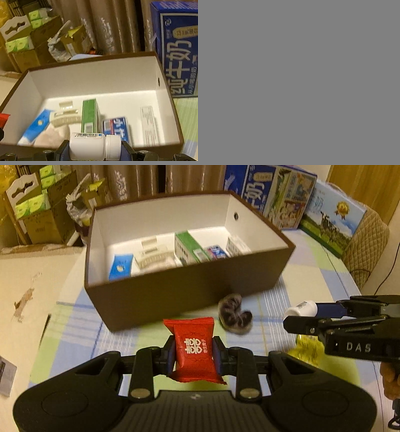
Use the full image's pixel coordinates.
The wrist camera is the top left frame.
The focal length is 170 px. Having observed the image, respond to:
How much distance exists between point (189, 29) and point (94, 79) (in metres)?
0.258

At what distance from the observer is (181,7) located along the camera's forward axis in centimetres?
28.1

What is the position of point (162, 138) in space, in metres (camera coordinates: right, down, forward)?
(0.132, 0.116, 0.314)

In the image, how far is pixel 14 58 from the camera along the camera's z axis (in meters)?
1.336

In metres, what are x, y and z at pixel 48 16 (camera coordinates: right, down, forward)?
(-0.435, -0.569, 1.363)

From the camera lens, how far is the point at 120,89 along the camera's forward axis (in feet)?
1.470

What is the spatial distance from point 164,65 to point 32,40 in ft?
3.192

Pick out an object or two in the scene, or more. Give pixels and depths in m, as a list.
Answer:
- white pill bottle (93,147): 0.124 m

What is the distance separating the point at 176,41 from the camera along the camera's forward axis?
31.3 cm

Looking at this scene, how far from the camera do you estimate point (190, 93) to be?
0.380m

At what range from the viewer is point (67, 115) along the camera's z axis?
0.389m

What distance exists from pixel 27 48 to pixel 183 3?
1.013 metres

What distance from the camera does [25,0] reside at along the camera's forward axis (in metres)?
1.572

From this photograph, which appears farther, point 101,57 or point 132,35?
point 132,35

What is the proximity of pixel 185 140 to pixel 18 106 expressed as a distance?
394 mm

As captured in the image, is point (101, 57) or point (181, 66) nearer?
point (181, 66)

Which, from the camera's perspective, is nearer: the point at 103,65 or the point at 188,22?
the point at 188,22

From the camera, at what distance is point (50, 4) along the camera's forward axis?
1.795 meters
